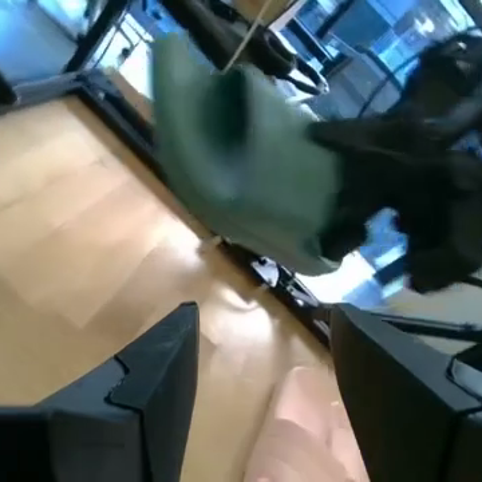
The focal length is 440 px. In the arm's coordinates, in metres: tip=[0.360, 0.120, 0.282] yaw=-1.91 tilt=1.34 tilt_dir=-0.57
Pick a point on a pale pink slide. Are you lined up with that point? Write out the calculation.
Pale pink slide: pixel (307, 447)
Where the gripper would land if lowered straight down: left of the picture
Error right in the picture ≈ 0.325 m
Error up in the picture ≈ 0.157 m
Picture right, in the arm's axes = (cos(yaw), sin(yaw)) = (cos(-1.91), sin(-1.91)) = (-0.333, -0.943)
Picture up, in the arm's axes = (-sin(yaw), cos(yaw)) = (0.943, -0.333)
Move = error right · picture right + error up · picture up = 0.325 · (-0.333, -0.943) + 0.157 · (0.943, -0.333) = (0.040, -0.359) m
Target = tip + move = (0.360, 0.120) + (0.040, -0.359) = (0.400, -0.239) m
Distance to move = √(0.040² + (-0.359)²) = 0.361 m
Lined up (within 0.02 m)? 0.361 ≥ 0.02, so no
